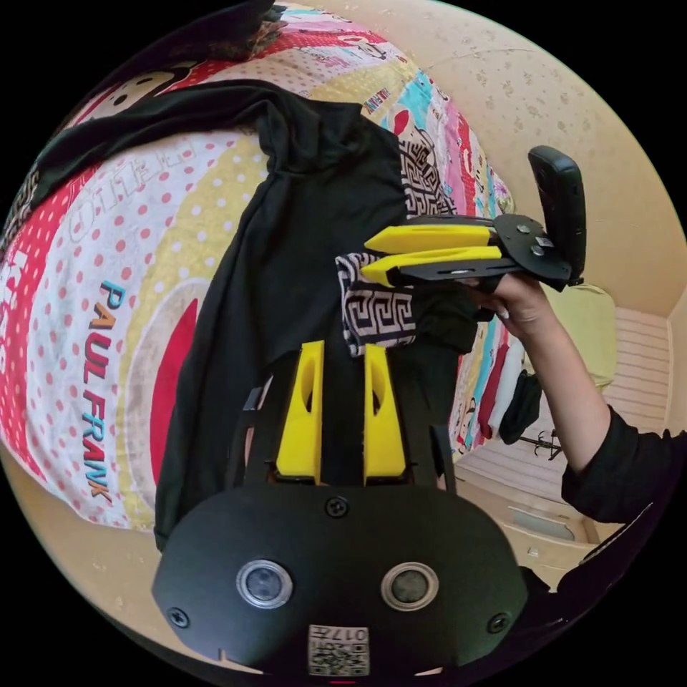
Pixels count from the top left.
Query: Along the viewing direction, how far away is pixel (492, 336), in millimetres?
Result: About 656mm
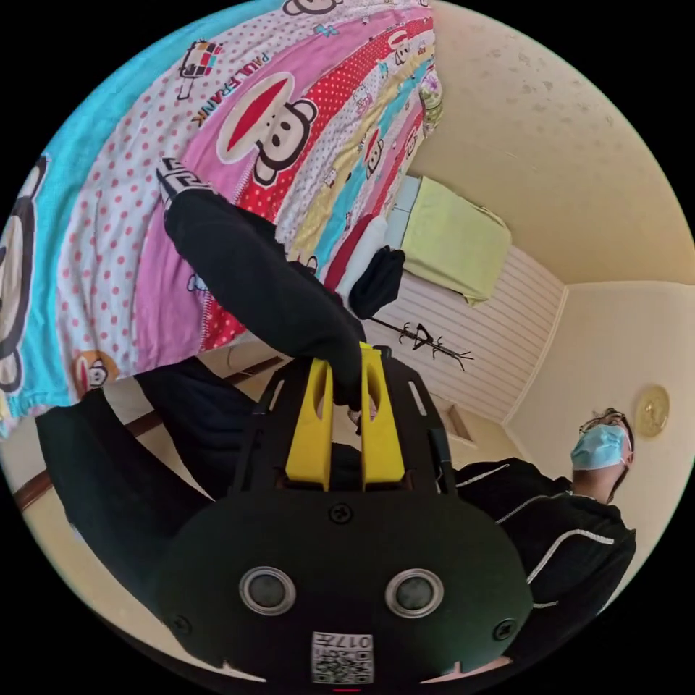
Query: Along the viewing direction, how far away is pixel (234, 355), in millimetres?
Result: About 1258mm
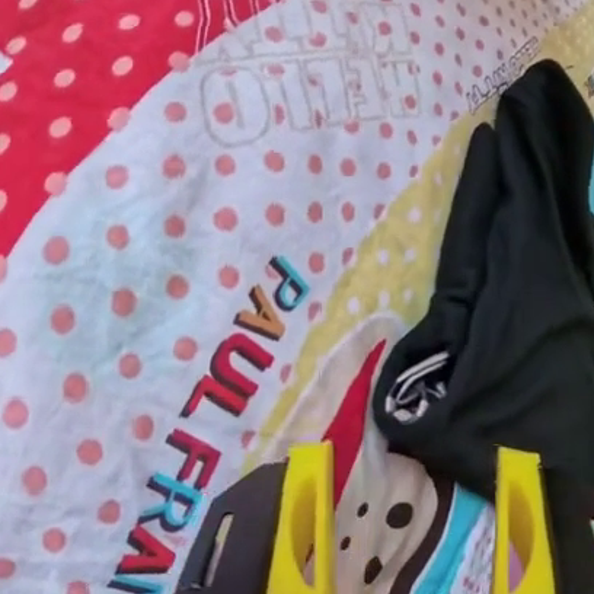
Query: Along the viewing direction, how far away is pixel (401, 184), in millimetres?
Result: About 229mm
